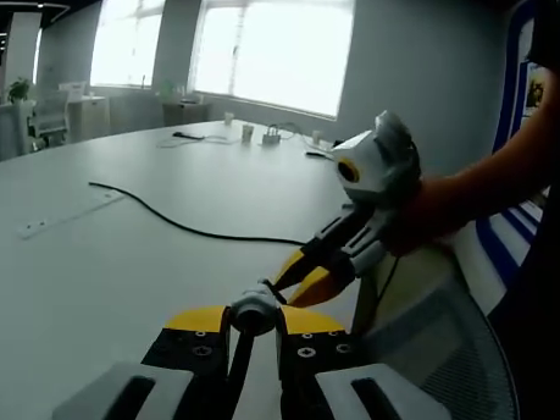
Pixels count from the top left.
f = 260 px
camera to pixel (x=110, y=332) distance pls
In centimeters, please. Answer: about 25.3 cm
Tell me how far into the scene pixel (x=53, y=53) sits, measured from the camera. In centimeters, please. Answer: about 373.3 cm
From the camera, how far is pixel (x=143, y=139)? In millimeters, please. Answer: about 1087 mm
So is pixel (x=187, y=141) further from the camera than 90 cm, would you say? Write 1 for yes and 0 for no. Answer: 1
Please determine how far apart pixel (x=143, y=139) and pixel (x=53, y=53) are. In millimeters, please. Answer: about 6805 mm
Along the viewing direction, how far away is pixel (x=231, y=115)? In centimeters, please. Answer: about 195.5 cm
